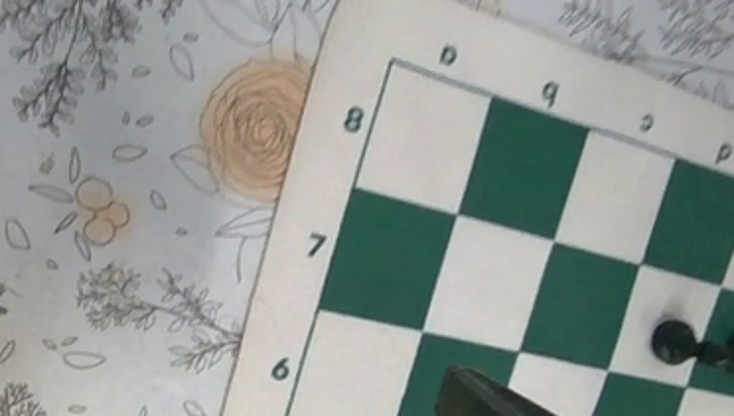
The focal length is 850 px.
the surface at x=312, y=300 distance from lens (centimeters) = 24.7
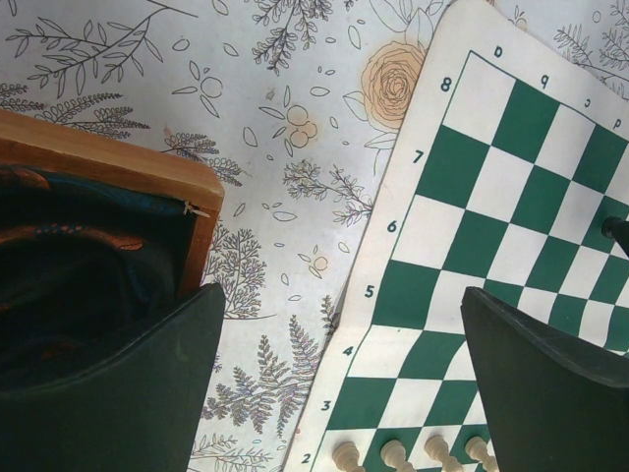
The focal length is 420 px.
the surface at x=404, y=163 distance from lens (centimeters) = 20.8
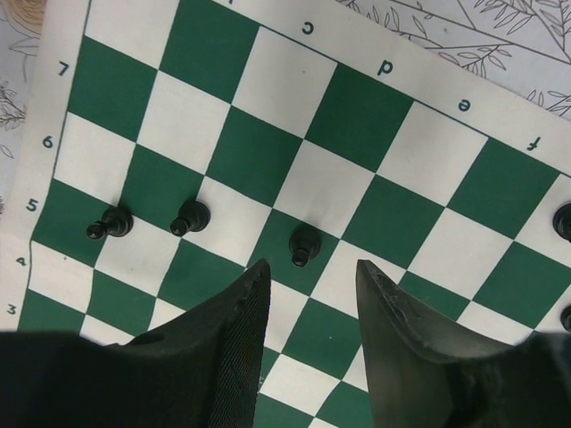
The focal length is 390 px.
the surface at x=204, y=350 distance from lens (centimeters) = 6.4
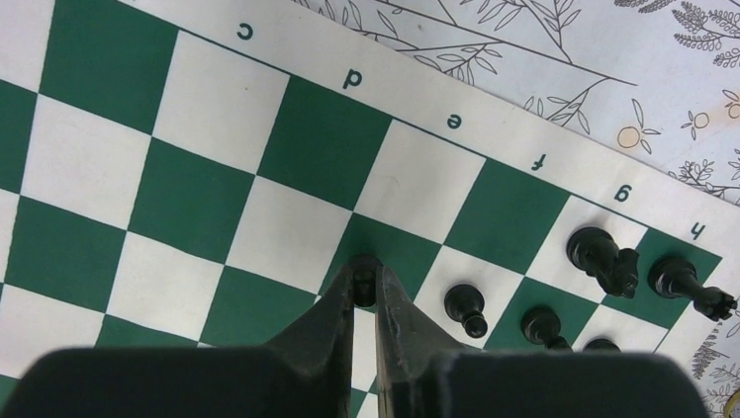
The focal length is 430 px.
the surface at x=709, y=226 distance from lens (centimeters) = 16.9
